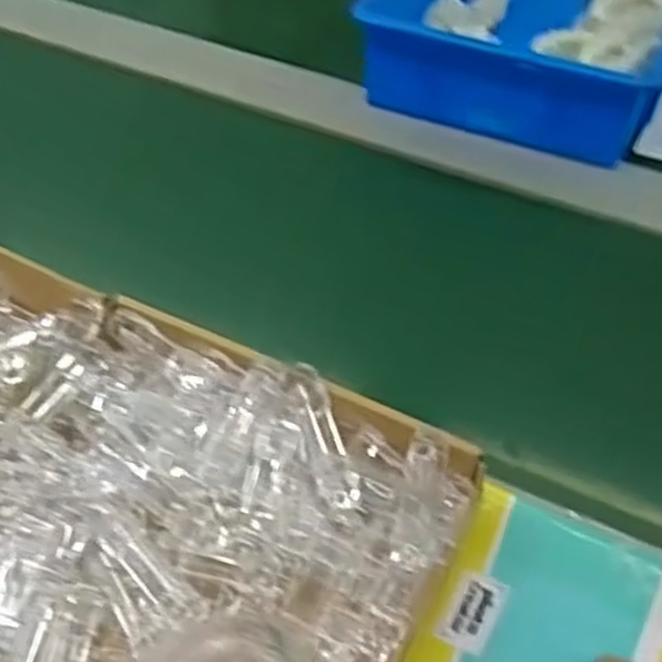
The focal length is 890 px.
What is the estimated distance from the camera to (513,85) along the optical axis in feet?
2.588

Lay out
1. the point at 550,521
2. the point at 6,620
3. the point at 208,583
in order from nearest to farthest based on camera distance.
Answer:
the point at 6,620
the point at 208,583
the point at 550,521

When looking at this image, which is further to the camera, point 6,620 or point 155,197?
point 155,197

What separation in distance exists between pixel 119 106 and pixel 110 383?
18.49 inches

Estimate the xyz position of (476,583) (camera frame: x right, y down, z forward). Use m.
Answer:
(0.085, 0.148, 0.514)

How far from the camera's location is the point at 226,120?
94.8 cm

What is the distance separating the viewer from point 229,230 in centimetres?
98.3

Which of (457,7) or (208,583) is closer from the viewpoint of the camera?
(208,583)

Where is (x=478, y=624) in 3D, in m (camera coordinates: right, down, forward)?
(0.085, 0.168, 0.499)

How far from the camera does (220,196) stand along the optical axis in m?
0.971

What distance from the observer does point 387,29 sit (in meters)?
0.827

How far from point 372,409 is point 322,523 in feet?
0.303

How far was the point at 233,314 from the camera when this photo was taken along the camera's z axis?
39.48 inches

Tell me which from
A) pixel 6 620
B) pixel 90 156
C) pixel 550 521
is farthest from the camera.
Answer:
pixel 90 156

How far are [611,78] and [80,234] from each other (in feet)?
1.742

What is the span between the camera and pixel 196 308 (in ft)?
3.276

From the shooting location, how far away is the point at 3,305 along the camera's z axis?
0.638 metres

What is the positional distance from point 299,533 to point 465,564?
0.119 meters

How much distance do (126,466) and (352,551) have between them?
0.138m

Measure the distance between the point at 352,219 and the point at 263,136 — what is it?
0.420 ft

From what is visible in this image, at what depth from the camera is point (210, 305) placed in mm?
999

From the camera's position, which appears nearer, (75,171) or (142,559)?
(142,559)

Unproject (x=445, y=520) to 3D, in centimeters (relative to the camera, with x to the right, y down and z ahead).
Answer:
(6.2, 10.4, 48.3)
